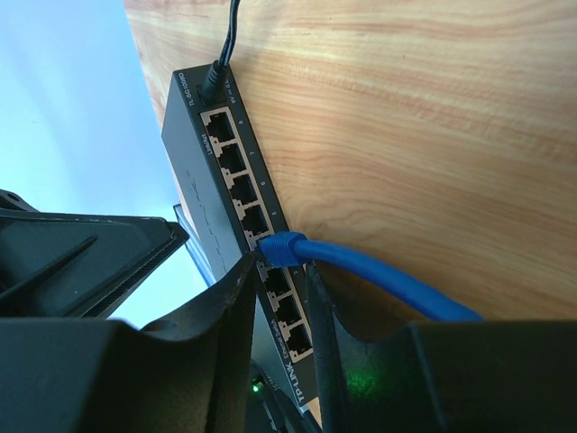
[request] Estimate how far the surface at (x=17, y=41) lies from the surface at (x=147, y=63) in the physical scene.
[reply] 14.5 centimeters.
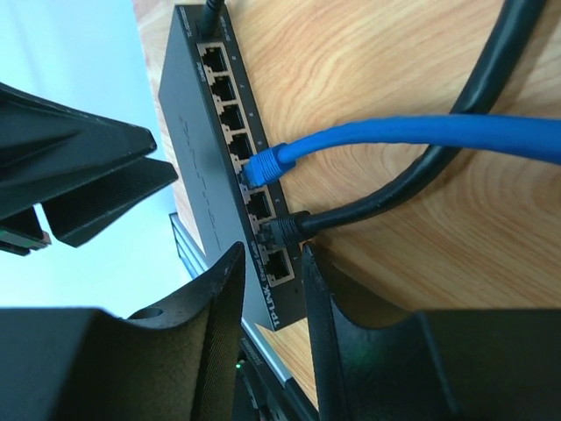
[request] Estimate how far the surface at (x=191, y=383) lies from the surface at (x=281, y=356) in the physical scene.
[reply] 19.1 centimeters.
